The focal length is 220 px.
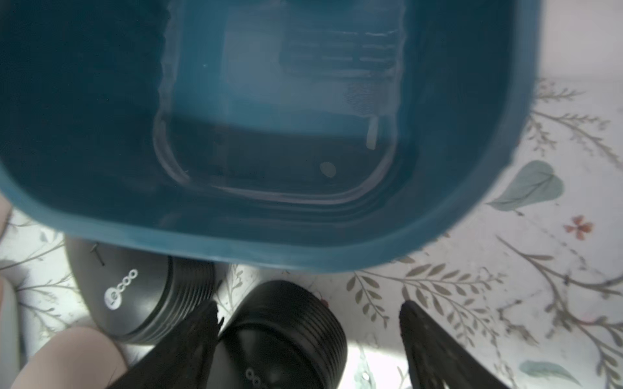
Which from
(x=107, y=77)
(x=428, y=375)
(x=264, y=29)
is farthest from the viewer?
(x=264, y=29)

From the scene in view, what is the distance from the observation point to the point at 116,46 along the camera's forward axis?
0.109m

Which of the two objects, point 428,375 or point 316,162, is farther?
point 316,162

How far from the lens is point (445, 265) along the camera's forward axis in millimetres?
111

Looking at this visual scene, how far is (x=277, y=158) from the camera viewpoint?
0.414 ft

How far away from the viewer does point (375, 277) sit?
0.377 ft

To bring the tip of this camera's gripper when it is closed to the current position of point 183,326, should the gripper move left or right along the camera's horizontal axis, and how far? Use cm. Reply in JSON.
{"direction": "left", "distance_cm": 4.5}

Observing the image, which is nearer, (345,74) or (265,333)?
(265,333)

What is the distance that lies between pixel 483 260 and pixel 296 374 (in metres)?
0.102

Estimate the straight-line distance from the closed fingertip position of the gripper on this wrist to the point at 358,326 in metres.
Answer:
0.035

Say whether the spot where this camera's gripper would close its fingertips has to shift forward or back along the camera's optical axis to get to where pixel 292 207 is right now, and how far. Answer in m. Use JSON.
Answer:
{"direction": "forward", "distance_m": 0.026}

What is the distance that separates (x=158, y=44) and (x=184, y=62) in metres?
0.015

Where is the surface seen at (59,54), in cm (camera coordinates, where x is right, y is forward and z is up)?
(-10.3, 9.0, 5.2)

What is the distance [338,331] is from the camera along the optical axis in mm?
103

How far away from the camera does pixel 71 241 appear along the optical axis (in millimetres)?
112

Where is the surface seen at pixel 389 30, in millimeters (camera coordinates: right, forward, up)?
(45, 123, 84)

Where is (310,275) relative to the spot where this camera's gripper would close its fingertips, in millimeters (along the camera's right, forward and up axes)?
(0, 24, 8)

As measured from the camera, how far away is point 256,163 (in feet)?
0.418

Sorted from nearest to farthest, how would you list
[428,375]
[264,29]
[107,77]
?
[428,375] < [107,77] < [264,29]

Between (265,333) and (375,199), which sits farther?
(375,199)

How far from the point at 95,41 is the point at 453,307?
0.210m

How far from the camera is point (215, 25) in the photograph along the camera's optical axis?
5.35 inches

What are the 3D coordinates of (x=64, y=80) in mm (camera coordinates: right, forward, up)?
(-102, 91, 43)

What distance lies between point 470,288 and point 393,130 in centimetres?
8.4

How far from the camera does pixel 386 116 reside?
0.119m

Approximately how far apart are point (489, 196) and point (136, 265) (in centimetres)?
17.2

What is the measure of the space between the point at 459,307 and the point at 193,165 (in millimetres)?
161
